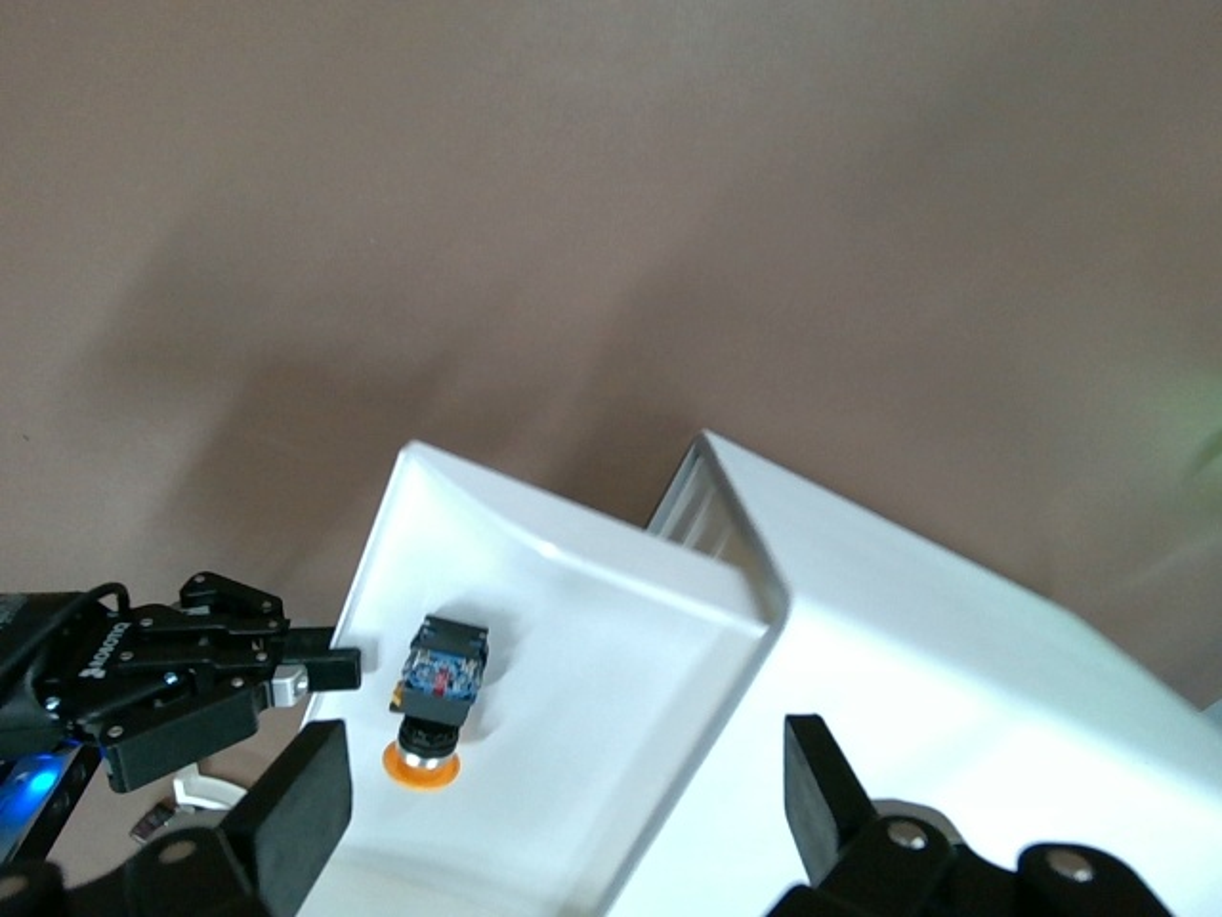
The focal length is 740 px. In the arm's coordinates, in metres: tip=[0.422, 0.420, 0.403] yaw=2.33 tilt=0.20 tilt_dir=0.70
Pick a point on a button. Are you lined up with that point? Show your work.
Button: at (436, 688)
Going straight down, the gripper lands at: (600, 371)
Offset right in the picture ≈ -0.072 m
Offset up in the picture ≈ -0.095 m
Picture right, in the arm's axes = (cos(yaw), sin(yaw)) = (cos(2.33), sin(2.33)) = (-0.688, 0.725)
Picture up, in the arm's axes = (-sin(yaw), cos(yaw)) = (-0.725, -0.688)
Move = offset right × picture right + offset up × picture up = -0.072 × (-0.688, 0.725) + (-0.095) × (-0.725, -0.688) = (0.118, 0.013) m
New position = tip + move = (0.422, 0.420) + (0.118, 0.013) = (0.540, 0.433) m
Length of the move = √(0.118² + 0.013²) = 0.119 m
Lined up (within 0.02 m)? 0.119 ≥ 0.02, so no
